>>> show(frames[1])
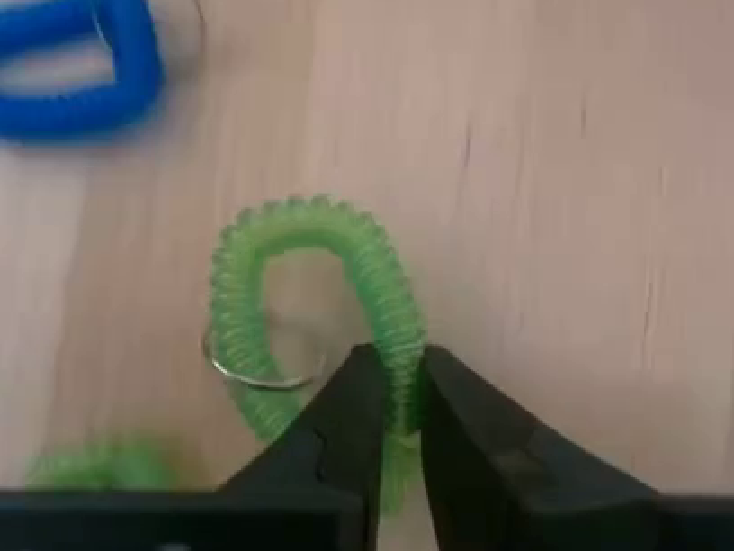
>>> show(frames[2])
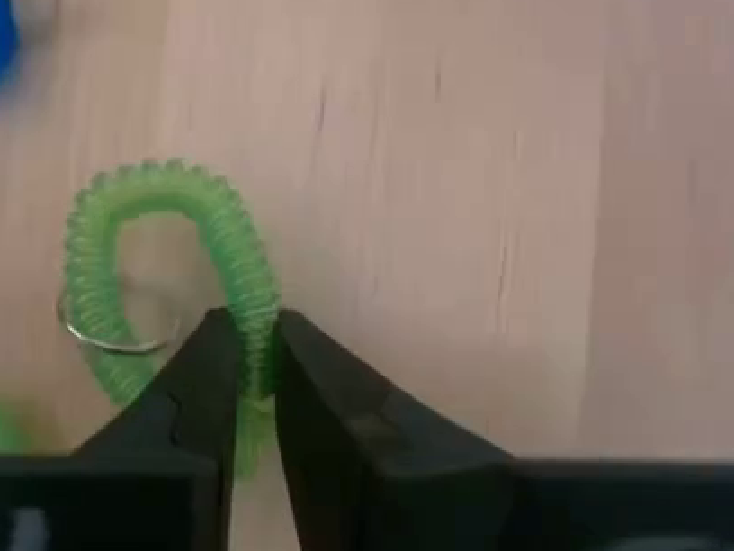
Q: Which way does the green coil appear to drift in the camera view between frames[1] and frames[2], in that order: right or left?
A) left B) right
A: A
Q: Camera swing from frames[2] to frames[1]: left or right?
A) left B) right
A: A
